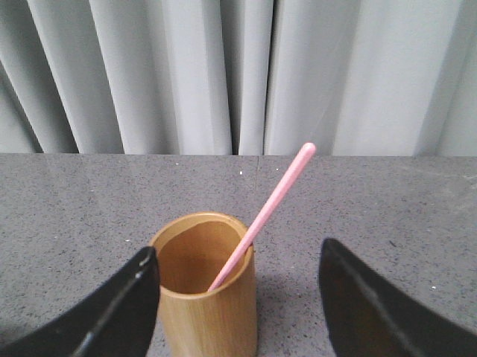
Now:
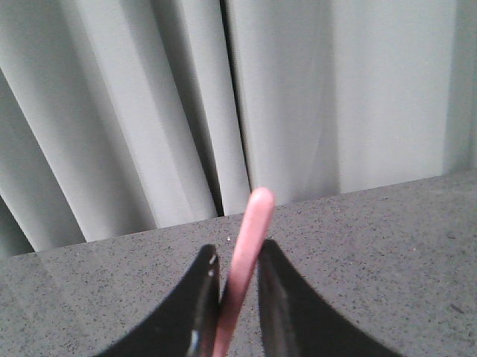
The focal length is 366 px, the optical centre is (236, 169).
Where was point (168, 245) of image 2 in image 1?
[193, 168]
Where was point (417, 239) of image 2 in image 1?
[379, 197]
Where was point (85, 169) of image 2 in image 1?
[136, 96]
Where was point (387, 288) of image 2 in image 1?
[350, 224]
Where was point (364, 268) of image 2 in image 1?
[337, 209]
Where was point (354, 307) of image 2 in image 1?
[324, 231]
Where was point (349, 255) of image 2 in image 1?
[328, 199]
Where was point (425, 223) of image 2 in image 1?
[388, 187]
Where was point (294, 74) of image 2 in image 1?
[319, 54]
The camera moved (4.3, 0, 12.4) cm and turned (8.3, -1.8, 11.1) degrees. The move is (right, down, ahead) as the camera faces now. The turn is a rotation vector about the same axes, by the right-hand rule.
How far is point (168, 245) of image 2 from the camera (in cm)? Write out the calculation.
Match in image 1: (193, 168)
Lens distortion: small
Corrected for the turn = (193, 168) rotated by (-8.3, 1.8, -11.1) degrees = (210, 228)
Disparity in x = 210 - 168 = 42 px
Pixels from centre = 210 - 236 = -26 px
Depth = (focal length * move right - pixels from centre * move ahead) / disparity = (366 * 4.3 - (-26) * 12.4) / 42 = (1573.8 - (-322.4)) / 42 = 1896.2 / 42 = 45.1 cm
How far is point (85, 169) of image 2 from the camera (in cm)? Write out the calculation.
Match in image 1: (136, 96)
Lens distortion: small
Corrected for the turn = (136, 96) rotated by (-8.3, 1.8, -11.1) degrees = (143, 169)
Disparity in x = 143 - 85 = 58 px
Pixels from centre = 143 - 236 = -93 px
Depth = (focal length * move right - pixels from centre * move ahead) / disparity = (366 * 4.3 - (-93) * 12.4) / 58 = (1573.8 - (-1153.2)) / 58 = 2727 / 58 = 47.0 cm
